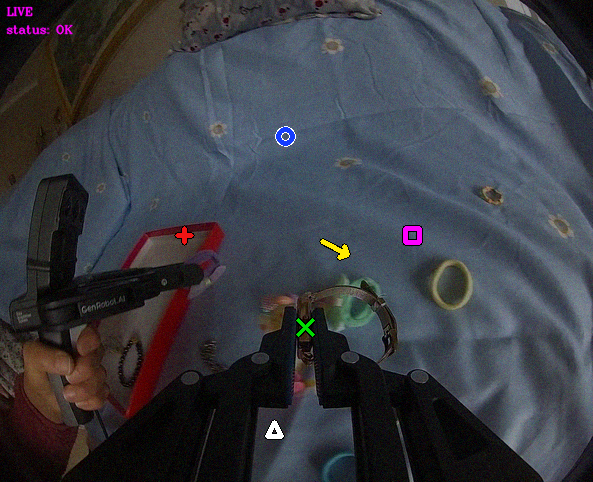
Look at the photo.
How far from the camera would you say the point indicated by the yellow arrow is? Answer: 225mm
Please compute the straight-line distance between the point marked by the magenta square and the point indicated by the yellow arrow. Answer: 68mm
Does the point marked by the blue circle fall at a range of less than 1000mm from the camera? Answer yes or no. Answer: yes
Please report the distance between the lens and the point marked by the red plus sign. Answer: 349mm
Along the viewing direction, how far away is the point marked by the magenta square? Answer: 200mm
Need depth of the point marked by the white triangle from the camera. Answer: 129mm
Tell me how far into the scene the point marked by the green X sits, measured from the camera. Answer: 116mm
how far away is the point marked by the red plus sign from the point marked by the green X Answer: 315mm
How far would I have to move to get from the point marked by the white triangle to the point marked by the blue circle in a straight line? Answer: 479mm
